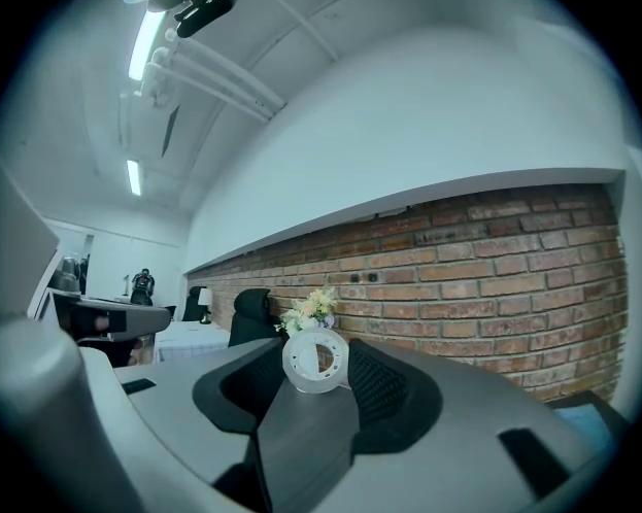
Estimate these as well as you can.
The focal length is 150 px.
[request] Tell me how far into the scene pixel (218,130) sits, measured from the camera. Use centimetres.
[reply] ~153cm
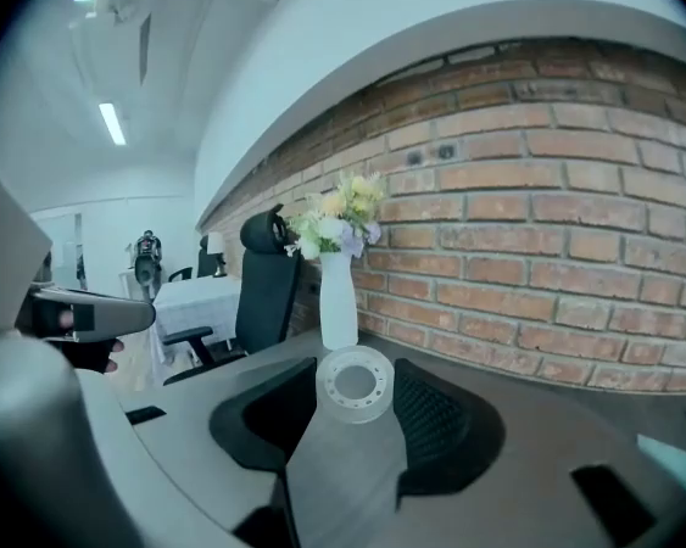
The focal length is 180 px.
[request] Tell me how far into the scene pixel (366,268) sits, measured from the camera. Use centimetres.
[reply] ~50cm
